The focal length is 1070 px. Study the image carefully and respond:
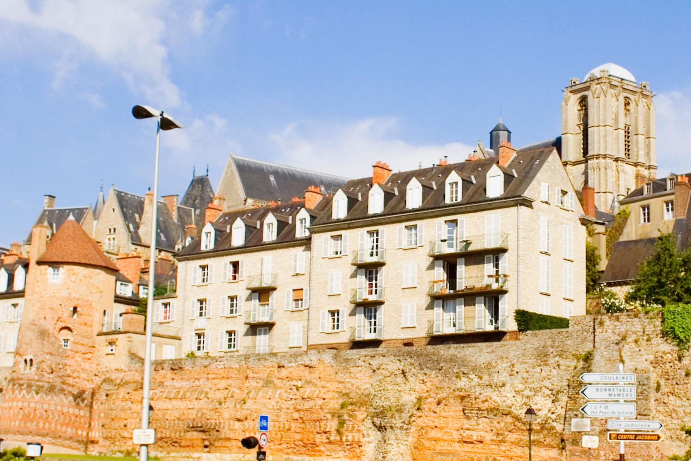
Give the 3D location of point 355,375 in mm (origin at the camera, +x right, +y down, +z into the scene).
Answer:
(500, 7174, 52758)

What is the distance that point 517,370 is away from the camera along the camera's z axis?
48.8m

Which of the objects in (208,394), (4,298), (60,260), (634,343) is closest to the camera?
(634,343)

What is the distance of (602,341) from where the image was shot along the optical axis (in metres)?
47.4

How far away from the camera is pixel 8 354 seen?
3184 inches

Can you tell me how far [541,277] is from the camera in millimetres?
55034

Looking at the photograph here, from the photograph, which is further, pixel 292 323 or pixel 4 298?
pixel 4 298

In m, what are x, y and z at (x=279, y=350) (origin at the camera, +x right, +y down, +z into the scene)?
(-3.86, 7.09, 63.52)

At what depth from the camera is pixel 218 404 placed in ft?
185

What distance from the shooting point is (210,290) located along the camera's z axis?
6827 cm

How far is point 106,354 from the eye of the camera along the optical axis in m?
67.1

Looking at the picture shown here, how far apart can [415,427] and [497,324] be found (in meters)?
7.12

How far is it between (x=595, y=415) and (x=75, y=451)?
42.9 metres

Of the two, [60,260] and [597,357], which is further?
[60,260]

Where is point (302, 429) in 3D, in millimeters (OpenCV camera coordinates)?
(-2118, 9891, 53039)

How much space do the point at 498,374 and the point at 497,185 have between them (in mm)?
11429

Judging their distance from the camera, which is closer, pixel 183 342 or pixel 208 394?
pixel 208 394

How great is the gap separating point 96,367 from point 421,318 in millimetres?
21904

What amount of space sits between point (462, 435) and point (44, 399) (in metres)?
26.5

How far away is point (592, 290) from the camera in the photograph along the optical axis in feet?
225

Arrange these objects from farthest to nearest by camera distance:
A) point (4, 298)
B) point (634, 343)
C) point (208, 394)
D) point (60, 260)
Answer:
point (4, 298)
point (60, 260)
point (208, 394)
point (634, 343)

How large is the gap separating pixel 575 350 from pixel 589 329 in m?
1.14

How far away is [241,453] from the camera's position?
55.7 metres
